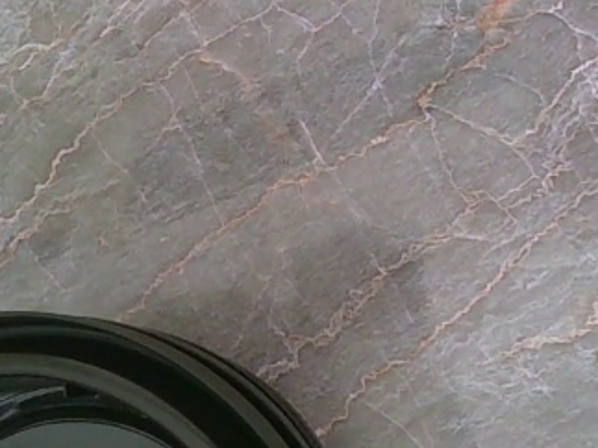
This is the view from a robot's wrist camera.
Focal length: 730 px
From where this photo was taken, how far away is the surface at (461, 49)?
[A] 16.0 centimetres [B] 10.1 centimetres
[A]
How far from the camera would you say the surface at (330, 263) is?
[A] 9.5 centimetres [B] 26.6 centimetres [C] 15.9 centimetres [D] 44.4 centimetres
[C]
Depth comparison between the surface at (165, 358) and the surface at (24, 241): which is farther?
[A] the surface at (24, 241) [B] the surface at (165, 358)
[A]
Let me know the depth of the surface at (219, 278).
[A] 11.3 centimetres [B] 16.1 centimetres
[B]
I'd like the distance from the camera to the surface at (265, 43).
[A] 16.3 centimetres [B] 30.9 centimetres [C] 8.6 centimetres
[A]
